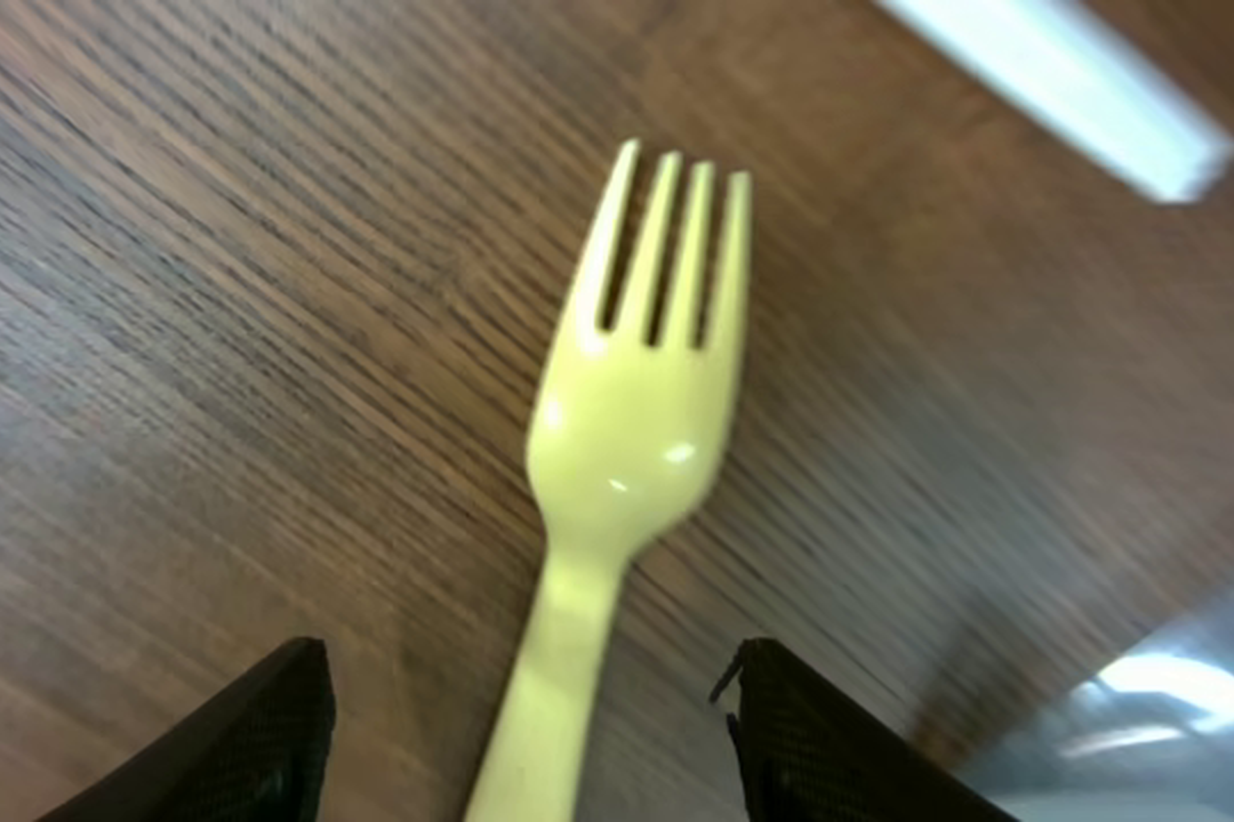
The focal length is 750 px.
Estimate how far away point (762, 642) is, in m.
0.090
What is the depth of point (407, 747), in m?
0.131
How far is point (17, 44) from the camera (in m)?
0.097
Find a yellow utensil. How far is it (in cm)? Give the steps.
Pixel: (634, 403)
Endpoints: (531, 476), (686, 515)
Size in the image = sqrt((686 - 531)**2 + (515 - 476)**2) = 160 px
Real size ~ 2.3 cm
Distance from the camera = focal length * real size / size in the image = 750 * 2.3 / 160 = 10.8 cm
